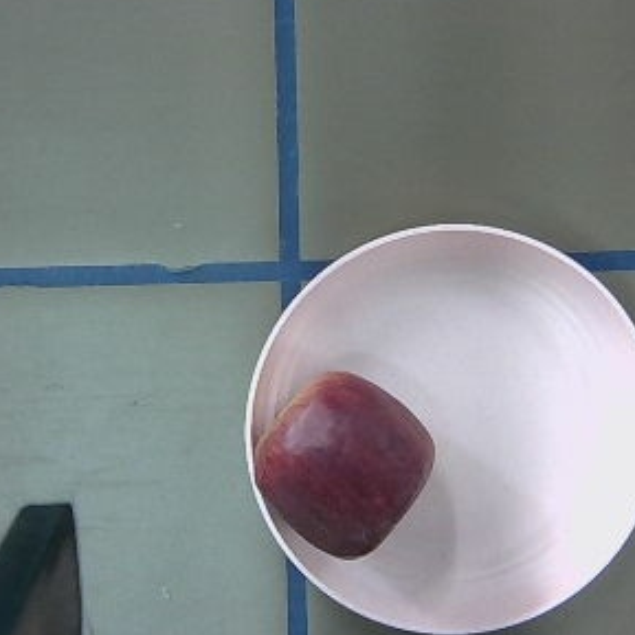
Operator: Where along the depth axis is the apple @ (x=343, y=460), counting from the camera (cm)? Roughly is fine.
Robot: Maybe 43 centimetres.
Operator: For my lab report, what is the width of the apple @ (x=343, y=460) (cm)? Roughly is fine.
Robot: That'd be about 7 centimetres.
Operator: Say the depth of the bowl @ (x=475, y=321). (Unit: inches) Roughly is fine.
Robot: 20 inches or so.
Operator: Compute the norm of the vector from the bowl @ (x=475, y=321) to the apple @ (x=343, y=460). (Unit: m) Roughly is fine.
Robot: They're about 0.11 metres apart.
